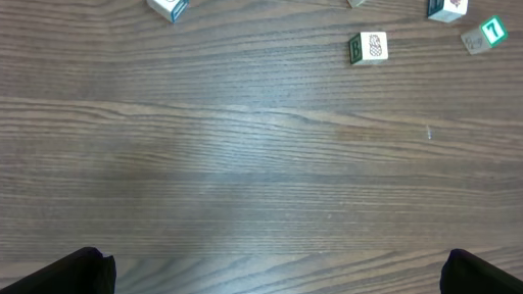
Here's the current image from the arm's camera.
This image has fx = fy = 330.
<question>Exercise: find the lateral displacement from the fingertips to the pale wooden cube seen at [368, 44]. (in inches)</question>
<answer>right 4.4</answer>
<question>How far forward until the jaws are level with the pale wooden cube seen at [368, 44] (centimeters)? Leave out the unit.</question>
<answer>30.2</answer>
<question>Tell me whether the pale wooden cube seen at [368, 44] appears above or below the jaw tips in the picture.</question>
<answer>above</answer>
